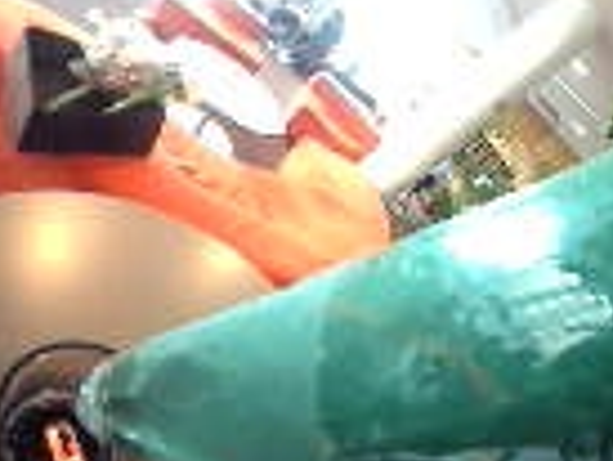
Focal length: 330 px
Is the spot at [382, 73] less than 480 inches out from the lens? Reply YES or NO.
YES
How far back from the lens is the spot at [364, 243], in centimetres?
216.1 centimetres
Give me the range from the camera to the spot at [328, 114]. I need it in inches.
134.4 inches
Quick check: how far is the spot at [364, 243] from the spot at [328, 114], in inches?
71.6 inches
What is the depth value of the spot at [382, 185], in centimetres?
330.2 centimetres
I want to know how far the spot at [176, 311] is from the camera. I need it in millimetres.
548 millimetres
